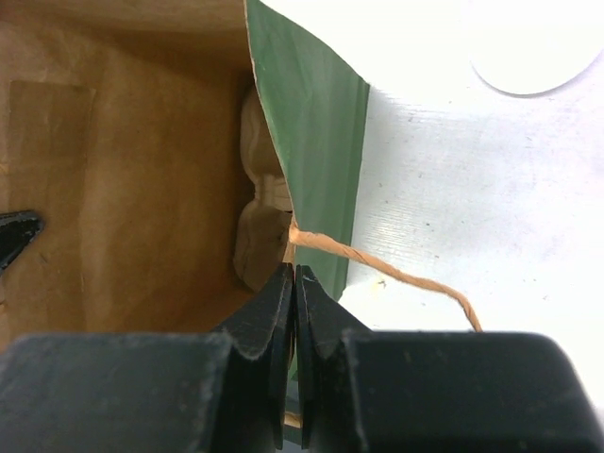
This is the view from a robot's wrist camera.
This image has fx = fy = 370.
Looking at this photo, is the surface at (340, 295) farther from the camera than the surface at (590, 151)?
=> Yes
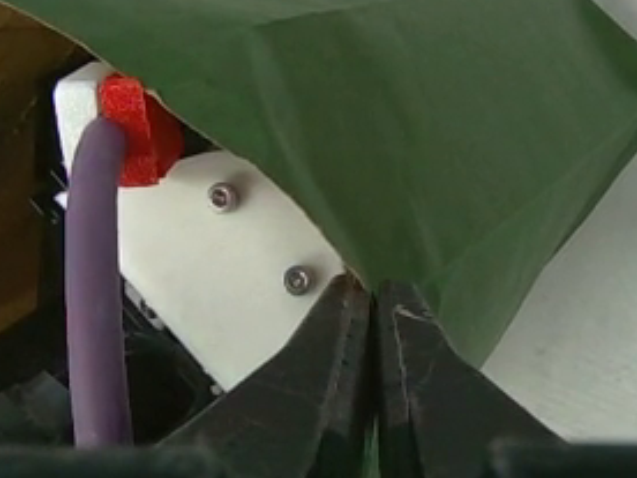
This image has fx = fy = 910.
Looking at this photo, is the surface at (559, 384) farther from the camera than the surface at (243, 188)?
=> Yes
